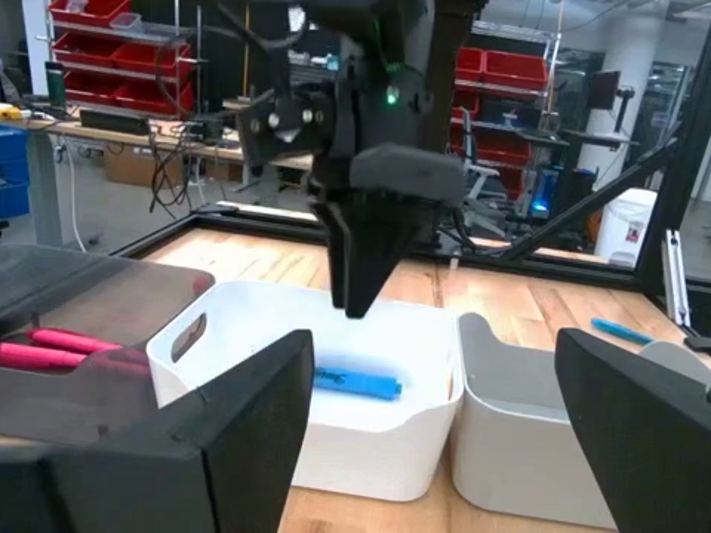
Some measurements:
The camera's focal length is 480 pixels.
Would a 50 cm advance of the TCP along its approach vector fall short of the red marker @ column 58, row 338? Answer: No
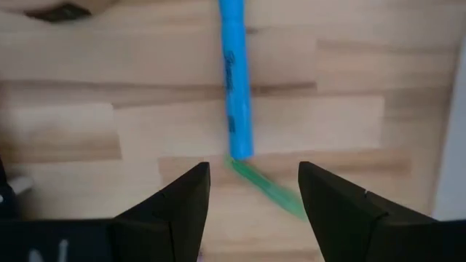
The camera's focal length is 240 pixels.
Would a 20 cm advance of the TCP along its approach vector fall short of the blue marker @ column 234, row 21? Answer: No
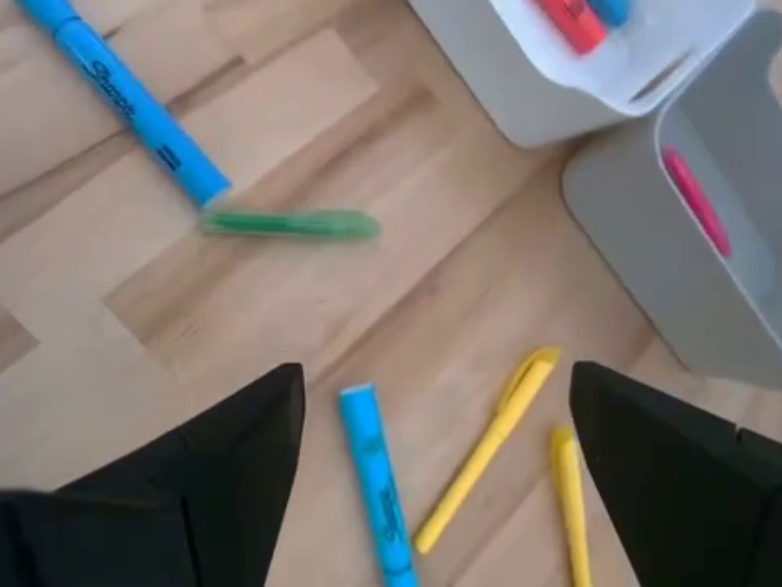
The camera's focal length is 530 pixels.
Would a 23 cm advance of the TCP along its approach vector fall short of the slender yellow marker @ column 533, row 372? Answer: No
